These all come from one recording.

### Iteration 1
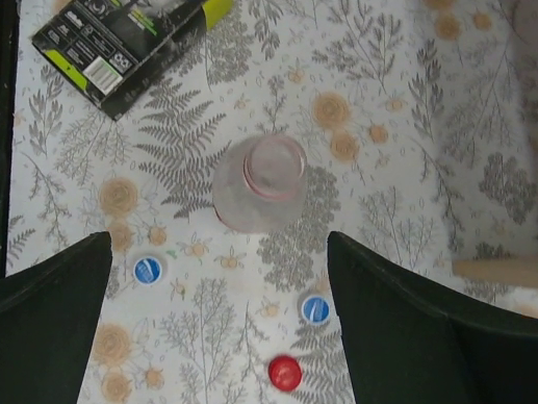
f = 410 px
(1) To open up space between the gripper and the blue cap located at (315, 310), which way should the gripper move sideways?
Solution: left

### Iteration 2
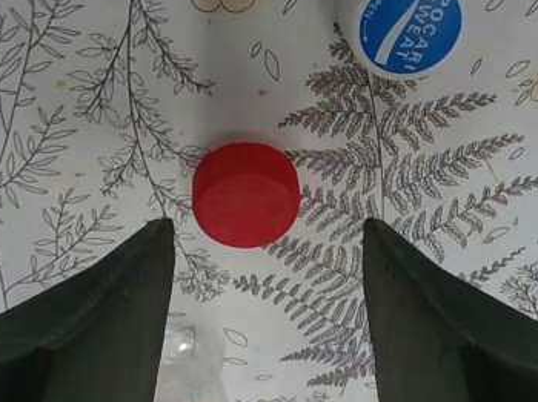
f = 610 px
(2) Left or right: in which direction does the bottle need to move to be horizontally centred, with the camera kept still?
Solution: left
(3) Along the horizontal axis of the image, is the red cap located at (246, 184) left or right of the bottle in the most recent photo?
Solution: left
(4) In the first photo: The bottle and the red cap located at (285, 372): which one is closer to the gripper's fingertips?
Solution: bottle
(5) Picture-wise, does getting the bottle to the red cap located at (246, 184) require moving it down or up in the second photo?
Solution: down
